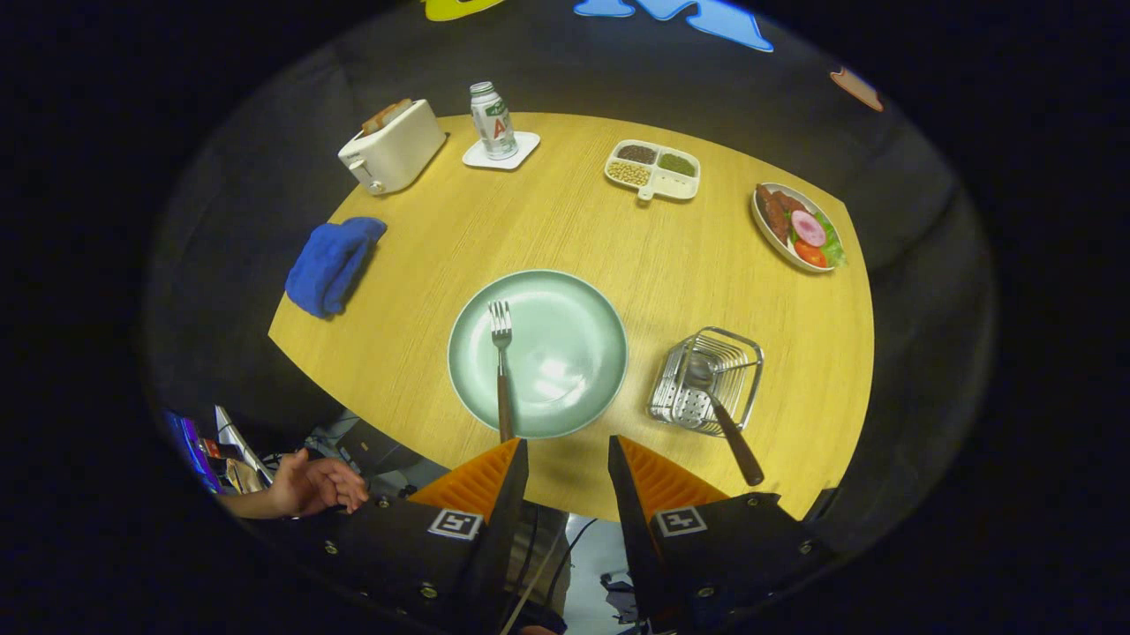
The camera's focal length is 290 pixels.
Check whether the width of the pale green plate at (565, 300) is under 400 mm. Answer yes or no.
Yes
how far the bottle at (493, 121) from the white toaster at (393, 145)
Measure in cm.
19.1 cm
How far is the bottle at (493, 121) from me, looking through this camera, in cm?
34.3 cm
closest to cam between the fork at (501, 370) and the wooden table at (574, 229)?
The fork
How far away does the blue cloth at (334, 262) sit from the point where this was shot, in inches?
12.0 in
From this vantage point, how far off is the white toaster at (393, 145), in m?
0.338 m
